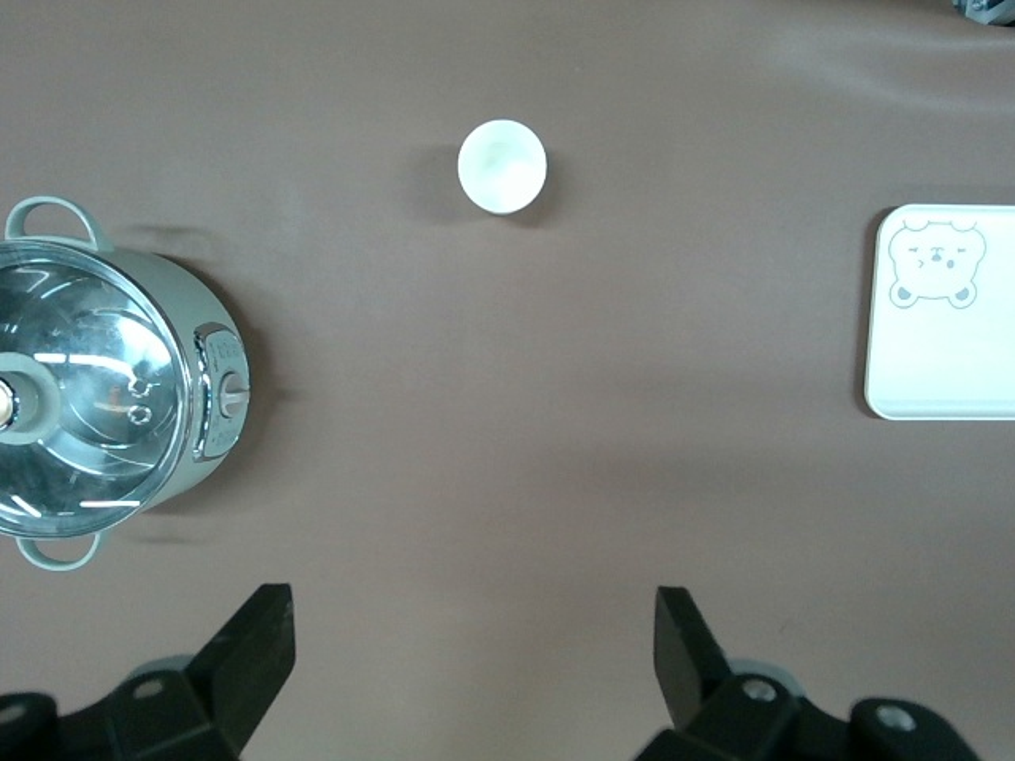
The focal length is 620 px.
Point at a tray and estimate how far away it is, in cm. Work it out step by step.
Location: (944, 317)
Endpoints: (938, 205), (938, 419)
Apparent span = 419 - 205 = 214 px
Real span: about 22.2 cm
Distance from the camera = focal length * real span / apparent span = 620 * 22.2 / 214 = 64.3 cm
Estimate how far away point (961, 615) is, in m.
0.682
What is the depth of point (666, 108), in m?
0.607
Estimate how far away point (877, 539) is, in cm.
66.8
